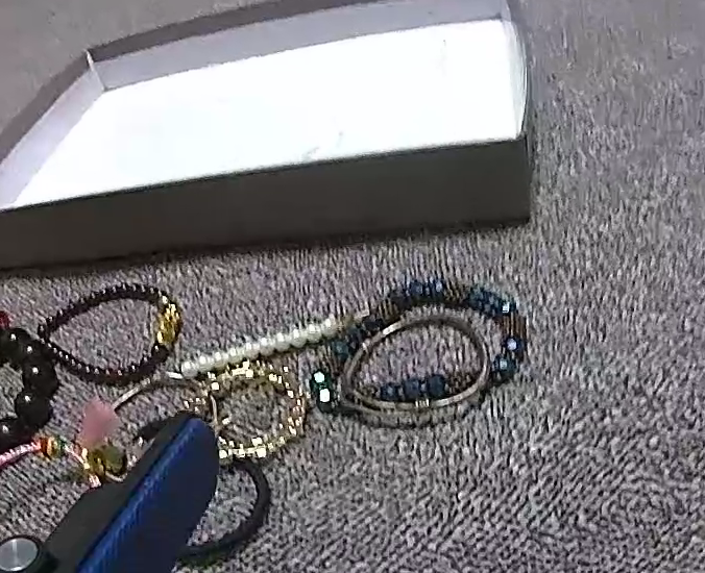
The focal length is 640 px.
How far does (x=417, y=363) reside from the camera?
199 millimetres

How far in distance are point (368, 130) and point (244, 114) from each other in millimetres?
87

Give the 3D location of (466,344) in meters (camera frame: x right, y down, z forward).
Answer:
(0.035, 0.018, 0.198)

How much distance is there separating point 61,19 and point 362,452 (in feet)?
2.065

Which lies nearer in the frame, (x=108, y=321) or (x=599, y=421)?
(x=599, y=421)

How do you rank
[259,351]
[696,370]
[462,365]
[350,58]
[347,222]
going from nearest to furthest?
1. [696,370]
2. [462,365]
3. [259,351]
4. [347,222]
5. [350,58]

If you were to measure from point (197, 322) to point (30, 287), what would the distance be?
110 mm

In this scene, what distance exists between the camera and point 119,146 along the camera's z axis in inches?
14.20

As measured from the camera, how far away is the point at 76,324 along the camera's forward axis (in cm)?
25.6

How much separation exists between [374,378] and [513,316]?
0.158 feet

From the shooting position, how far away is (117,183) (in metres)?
0.331

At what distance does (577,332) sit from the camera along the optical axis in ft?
0.616

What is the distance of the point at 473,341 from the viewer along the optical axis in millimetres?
197

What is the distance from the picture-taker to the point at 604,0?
361mm

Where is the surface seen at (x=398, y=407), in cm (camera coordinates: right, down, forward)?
(1.3, 3.5, 18.6)

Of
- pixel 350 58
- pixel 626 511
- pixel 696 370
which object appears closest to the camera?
pixel 626 511

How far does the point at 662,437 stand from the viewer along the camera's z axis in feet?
0.507

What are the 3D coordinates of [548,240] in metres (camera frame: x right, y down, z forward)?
(0.070, -0.016, 0.222)

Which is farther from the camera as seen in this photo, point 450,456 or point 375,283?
point 375,283

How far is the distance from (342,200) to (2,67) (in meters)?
0.498

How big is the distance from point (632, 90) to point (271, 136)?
0.598ft

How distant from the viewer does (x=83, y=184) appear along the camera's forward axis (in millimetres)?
340

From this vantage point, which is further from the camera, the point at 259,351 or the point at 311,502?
the point at 259,351
